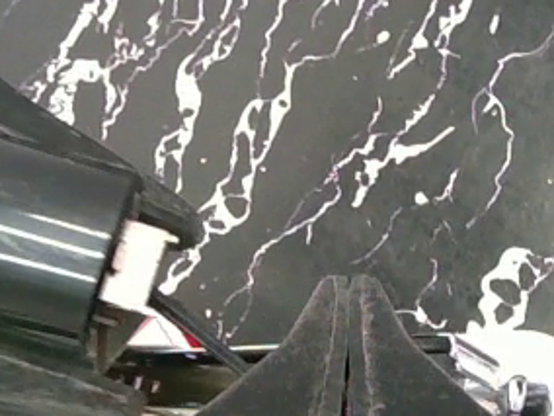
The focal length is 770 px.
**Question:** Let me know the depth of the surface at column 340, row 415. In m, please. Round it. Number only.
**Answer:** 0.08

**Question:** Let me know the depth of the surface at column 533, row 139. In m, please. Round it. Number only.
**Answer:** 0.36

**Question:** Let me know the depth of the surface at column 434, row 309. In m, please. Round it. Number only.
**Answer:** 0.37

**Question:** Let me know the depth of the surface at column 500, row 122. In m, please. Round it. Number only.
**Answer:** 0.37

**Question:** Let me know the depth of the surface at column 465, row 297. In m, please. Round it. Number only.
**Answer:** 0.36

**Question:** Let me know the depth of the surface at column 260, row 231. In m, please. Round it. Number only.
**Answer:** 0.42

